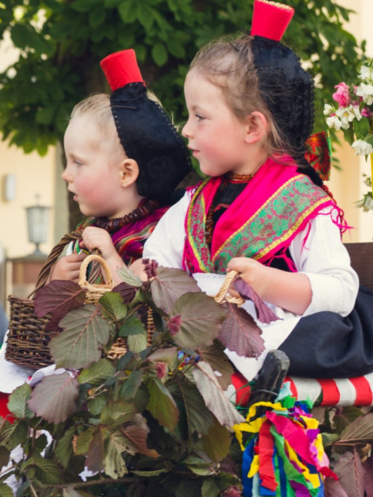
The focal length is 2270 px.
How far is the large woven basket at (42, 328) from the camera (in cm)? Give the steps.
Edges: (9, 319), (154, 320)
Physical size: about 32.0 cm
Size in pixels = sqrt((154 - 9)^2 + (320 - 319)^2) = 145 px
Depth = focal length * physical size / size in pixels = 2270 * 32.0 / 145 = 501.0 cm
